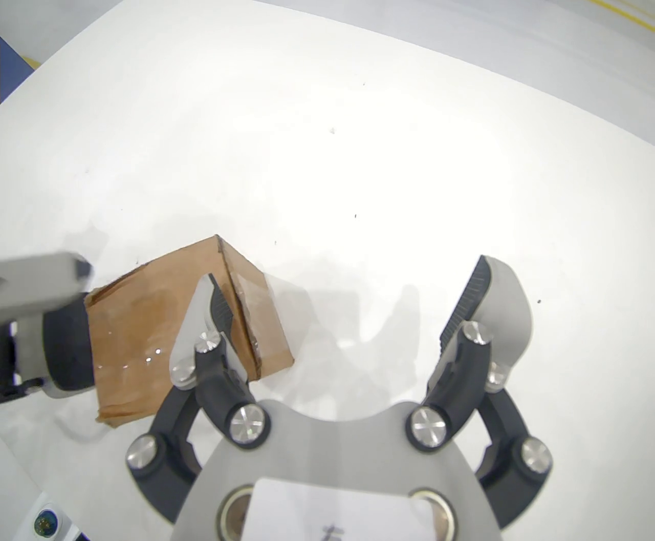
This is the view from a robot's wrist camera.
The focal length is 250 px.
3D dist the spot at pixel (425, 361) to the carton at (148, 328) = 180 mm
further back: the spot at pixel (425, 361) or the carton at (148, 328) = the spot at pixel (425, 361)
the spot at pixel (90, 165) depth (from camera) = 257 mm
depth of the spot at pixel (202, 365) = 74 mm
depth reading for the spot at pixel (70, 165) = 258 mm
